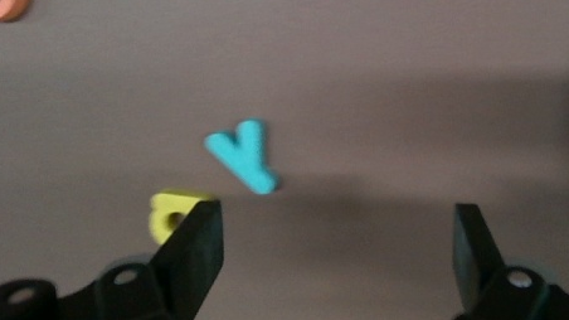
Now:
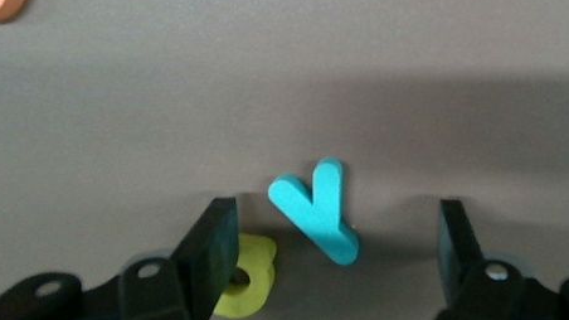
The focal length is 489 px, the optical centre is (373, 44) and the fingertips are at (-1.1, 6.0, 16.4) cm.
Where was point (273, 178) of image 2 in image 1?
[208, 133]
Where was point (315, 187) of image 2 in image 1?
[240, 137]
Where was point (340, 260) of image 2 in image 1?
[258, 190]
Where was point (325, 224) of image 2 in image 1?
[248, 164]
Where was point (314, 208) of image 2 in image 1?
[239, 152]
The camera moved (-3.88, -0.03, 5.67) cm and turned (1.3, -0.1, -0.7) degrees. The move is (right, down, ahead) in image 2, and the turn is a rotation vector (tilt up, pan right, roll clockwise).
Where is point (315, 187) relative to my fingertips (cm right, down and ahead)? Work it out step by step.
In image 1: (240, 137)
Lens distortion: small
With the camera's turn undone = (240, 137) rotated by (-1.3, 0.1, 0.7) degrees = (239, 147)
Parallax in x = 239 − 315 = -76 px
Pixels from centre = 239 − 373 = -134 px
Depth = (focal length × move right − pixels from centre × move ahead) ÷ parallax = (489 × (-3.88) − (-134) × 5.67) ÷ (-76) = (-1897.32 − (-759.78)) ÷ (-76) = -1137.54 ÷ (-76) = 15.0 cm
Right of the camera = (x − centre x) × depth ÷ focal length = (315 − 373) × 15.0 ÷ 489 = -1.8 cm
Down from the camera = (y − centre y) × depth ÷ focal length = (187 − 44) × 15.0 ÷ 489 = 4.4 cm
From the fingertips = (right, down, depth) − fingertips = (-1.8, 4.4, 15.0) − (-1.1, 6.0, 16.4) = (-0.7, -1.6, -1.4) cm
If I closed now, would that point be between the fingertips? maybe
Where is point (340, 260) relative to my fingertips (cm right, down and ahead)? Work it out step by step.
In image 1: (258, 190)
Lens distortion: small
With the camera's turn undone = (258, 190) rotated by (-1.3, 0.1, 0.7) degrees = (256, 201)
Parallax in x = 256 − 340 = -84 px
Pixels from centre = 256 − 373 = -117 px
Depth = (focal length × move right − pixels from centre × move ahead) ÷ parallax = (489 × (-3.88) − (-117) × 5.67) ÷ (-84) = (-1897.32 − (-663.39)) ÷ (-84) = -1233.93 ÷ (-84) = 14.7 cm
Right of the camera = (x − centre x) × depth ÷ focal length = (340 − 373) × 14.7 ÷ 489 = -1.0 cm
Down from the camera = (y − centre y) × depth ÷ focal length = (260 − 44) × 14.7 ÷ 489 = 6.5 cm
From the fingertips = (right, down, depth) − fingertips = (-1.0, 6.5, 14.7) − (-1.1, 6.0, 16.4) = (0.1, 0.5, -1.7) cm
If I closed now, would that point be between the fingertips? yes
